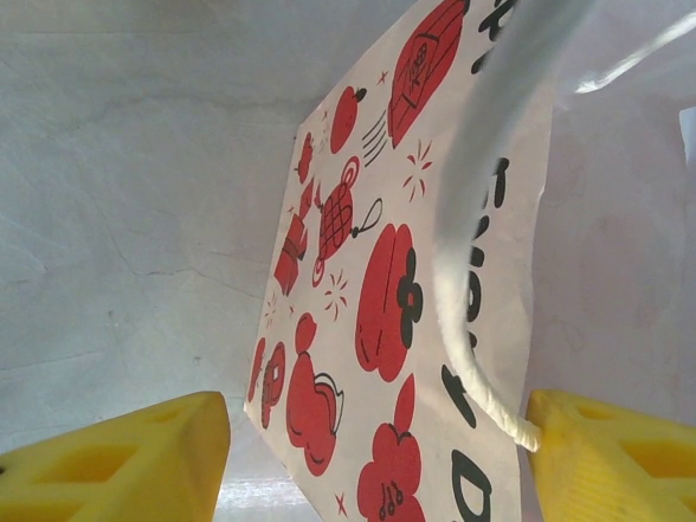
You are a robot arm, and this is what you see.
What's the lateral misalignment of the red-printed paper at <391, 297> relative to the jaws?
Maybe 0.6 cm right.
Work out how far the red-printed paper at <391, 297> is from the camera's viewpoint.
It's about 15.6 cm away.
